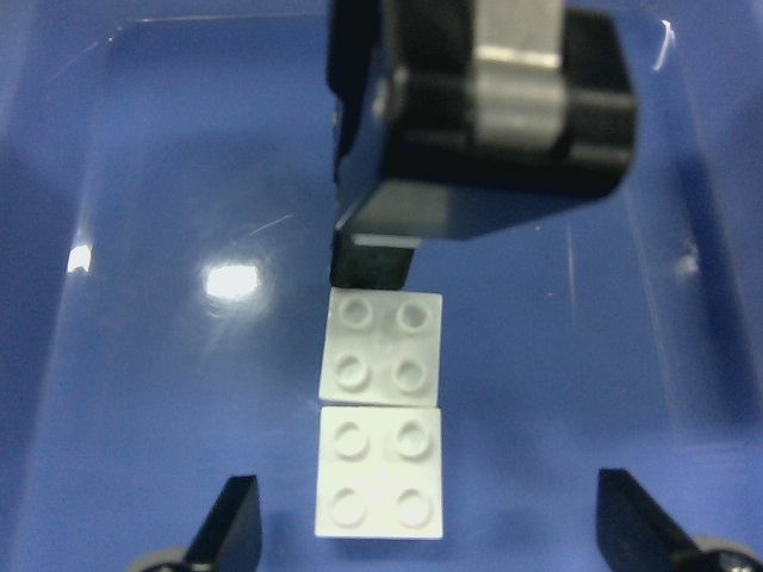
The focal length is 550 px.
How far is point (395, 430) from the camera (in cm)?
14.6
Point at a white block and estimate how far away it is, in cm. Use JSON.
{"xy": [379, 479], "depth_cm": 14.3}
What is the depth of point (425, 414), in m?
0.148
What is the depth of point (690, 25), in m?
0.201
